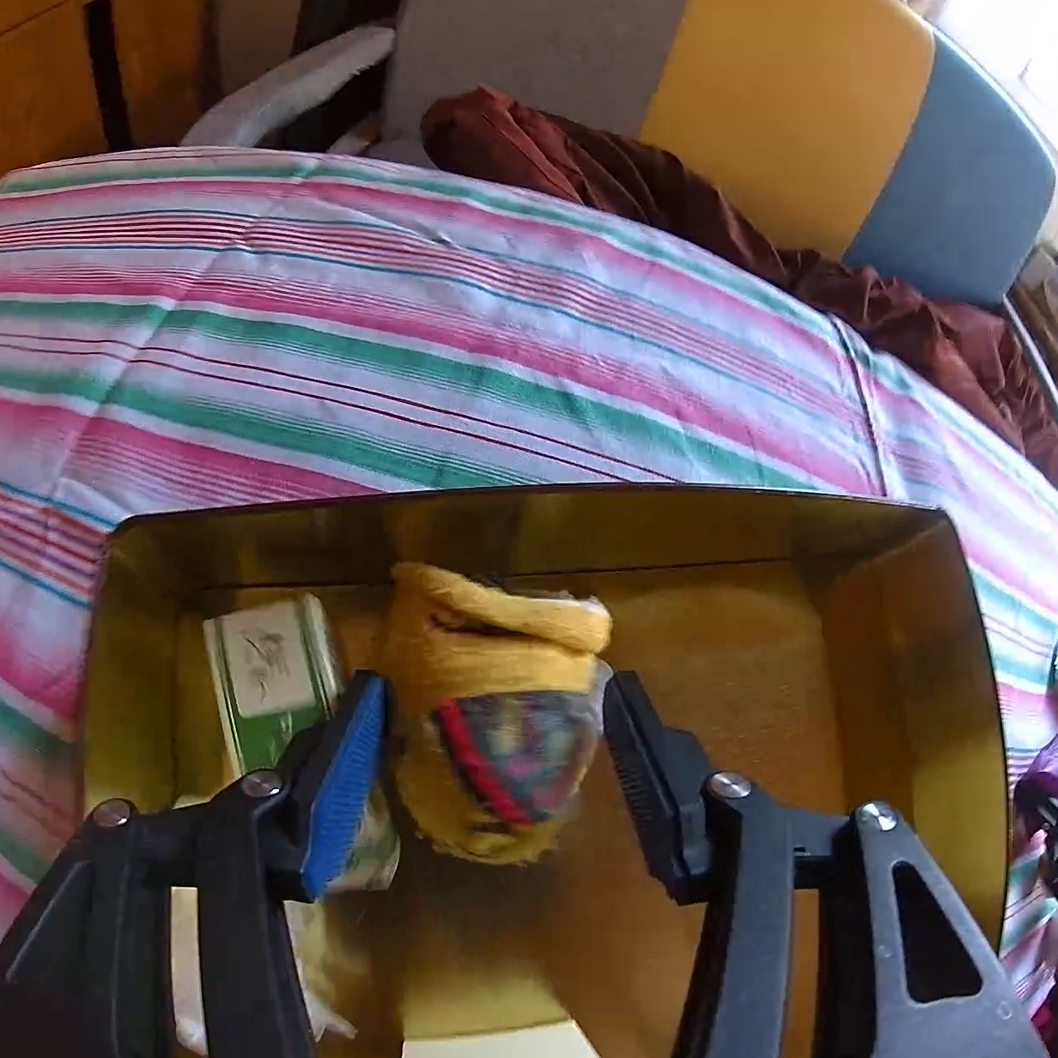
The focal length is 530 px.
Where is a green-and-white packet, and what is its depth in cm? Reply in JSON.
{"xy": [270, 672], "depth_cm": 11.0}
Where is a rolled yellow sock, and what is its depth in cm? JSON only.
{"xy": [498, 681], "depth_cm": 10.7}
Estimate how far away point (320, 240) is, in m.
0.217
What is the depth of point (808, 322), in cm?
25.8
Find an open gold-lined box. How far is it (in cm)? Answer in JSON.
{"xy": [910, 561], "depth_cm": 16.1}
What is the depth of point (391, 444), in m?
0.178
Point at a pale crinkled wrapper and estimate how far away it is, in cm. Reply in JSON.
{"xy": [369, 853], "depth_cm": 10.2}
